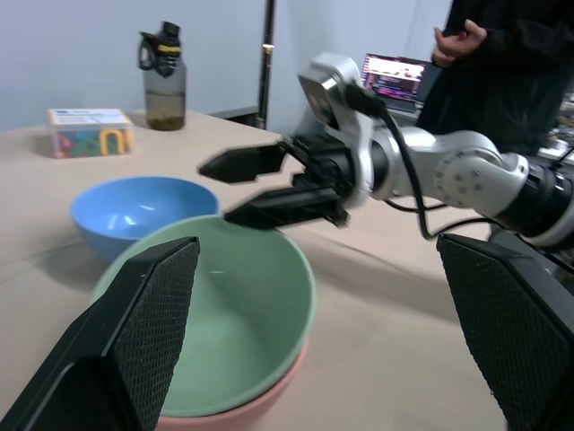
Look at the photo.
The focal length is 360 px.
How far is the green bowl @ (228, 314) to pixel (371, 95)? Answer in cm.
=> Around 17.9 centimetres, point to point.
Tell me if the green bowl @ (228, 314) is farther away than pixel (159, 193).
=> No
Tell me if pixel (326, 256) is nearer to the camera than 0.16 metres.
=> No
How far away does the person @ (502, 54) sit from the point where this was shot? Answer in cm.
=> Roughly 87.4 centimetres.
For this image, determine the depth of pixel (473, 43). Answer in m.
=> 0.873 metres from the camera.
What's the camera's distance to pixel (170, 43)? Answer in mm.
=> It's about 648 millimetres away.
